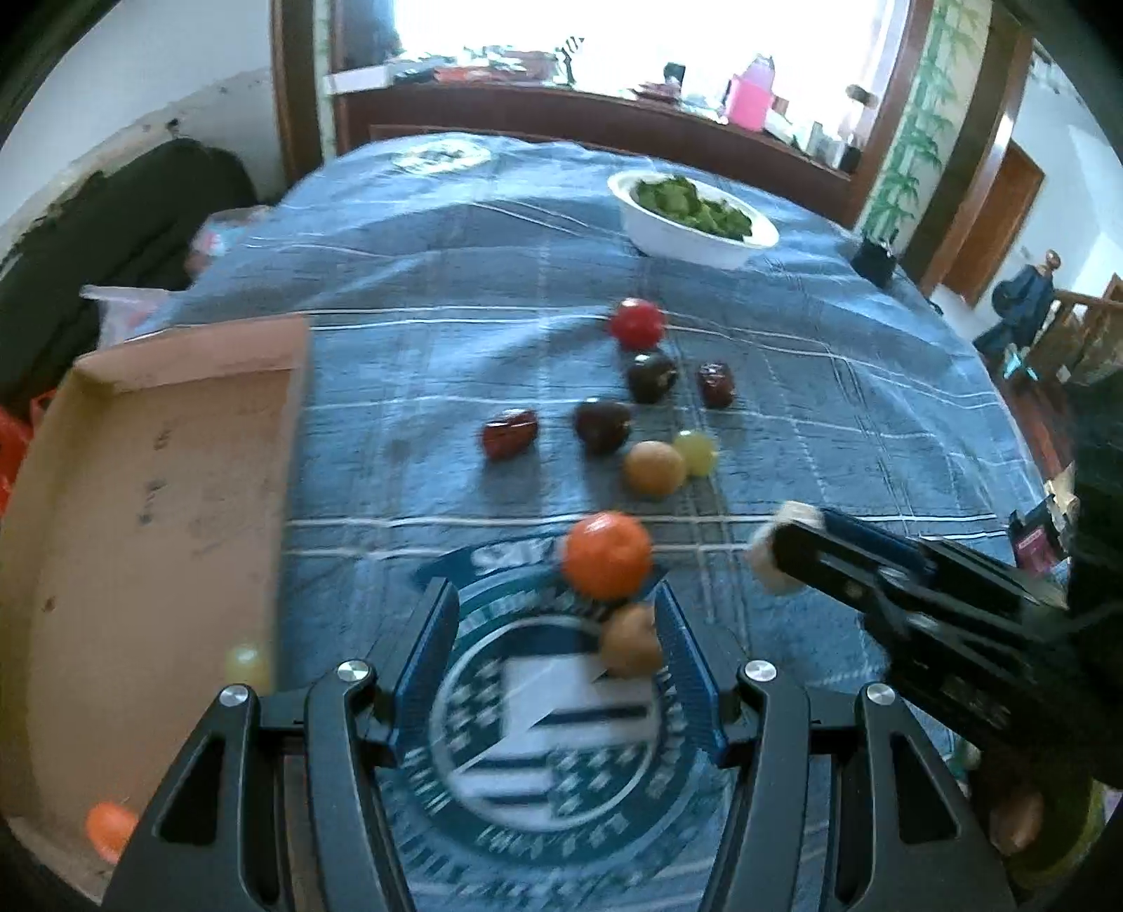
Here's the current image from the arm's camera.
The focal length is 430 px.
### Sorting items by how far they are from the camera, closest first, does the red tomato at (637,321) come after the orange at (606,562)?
yes

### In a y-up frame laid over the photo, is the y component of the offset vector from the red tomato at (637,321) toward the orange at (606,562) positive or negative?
negative

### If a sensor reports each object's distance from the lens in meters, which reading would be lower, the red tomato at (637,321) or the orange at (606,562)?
the orange

